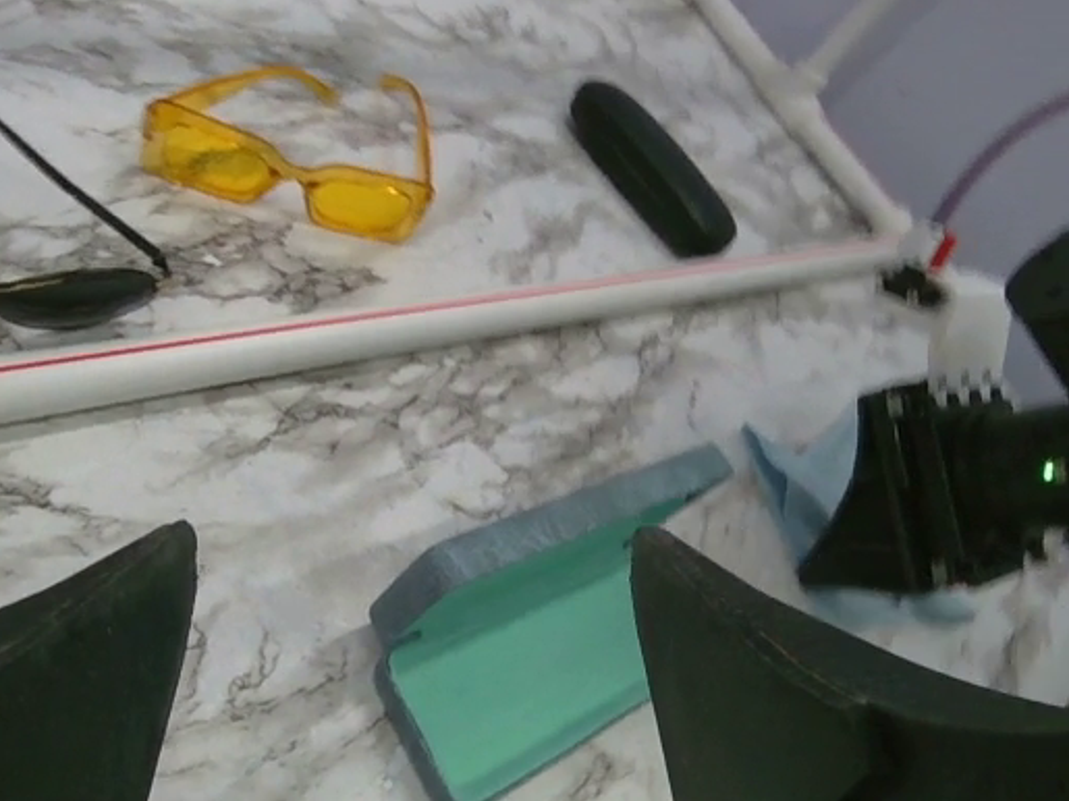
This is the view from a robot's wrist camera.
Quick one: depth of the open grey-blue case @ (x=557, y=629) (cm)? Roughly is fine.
About 37cm
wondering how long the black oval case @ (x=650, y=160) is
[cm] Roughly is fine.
About 16cm
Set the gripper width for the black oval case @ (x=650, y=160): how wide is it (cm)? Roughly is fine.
About 5cm
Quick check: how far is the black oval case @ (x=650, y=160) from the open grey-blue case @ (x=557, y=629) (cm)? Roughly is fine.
About 35cm
